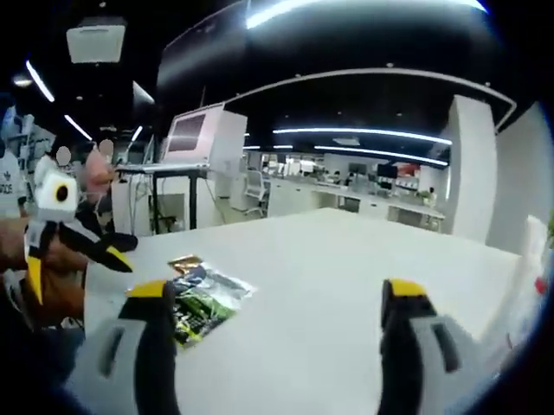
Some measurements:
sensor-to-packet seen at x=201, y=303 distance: 21.0 cm
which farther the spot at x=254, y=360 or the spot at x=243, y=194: The spot at x=243, y=194
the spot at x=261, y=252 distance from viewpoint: 41.0 cm
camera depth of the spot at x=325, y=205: 311.6 cm
